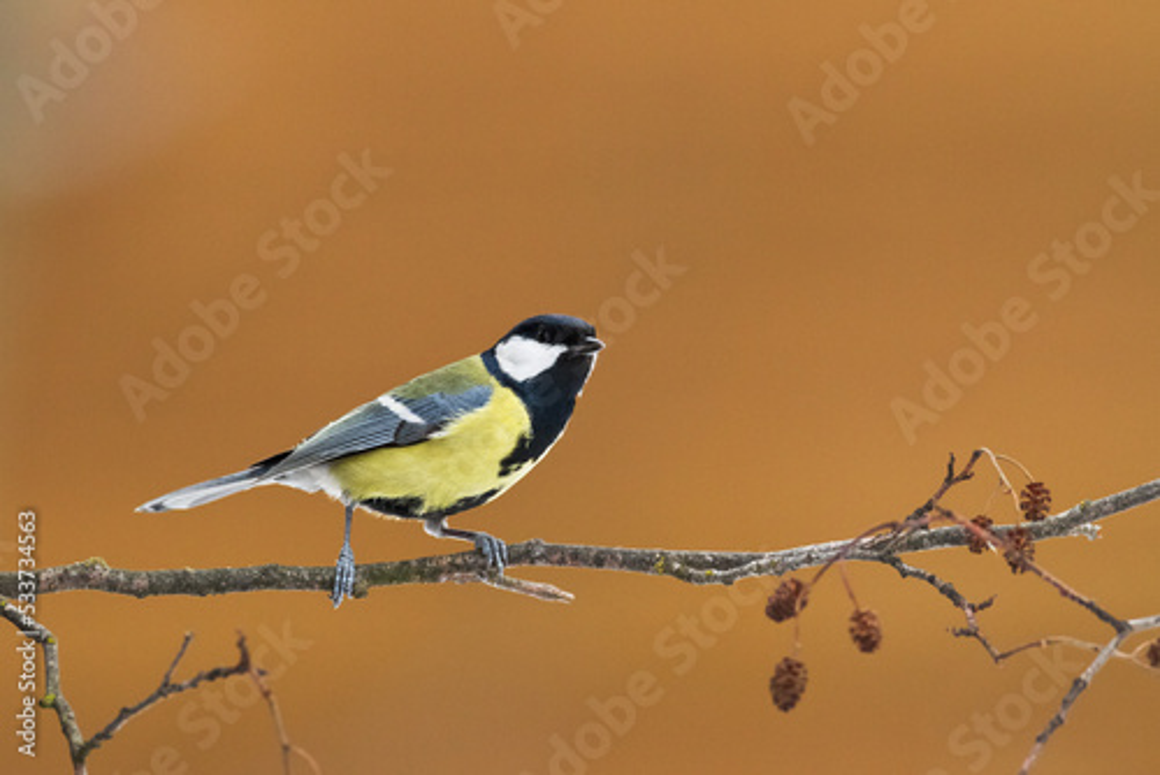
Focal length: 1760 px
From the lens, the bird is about 47.2cm away.
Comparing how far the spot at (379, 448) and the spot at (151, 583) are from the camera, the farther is the spot at (379, 448).
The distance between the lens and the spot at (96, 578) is 39.6cm.
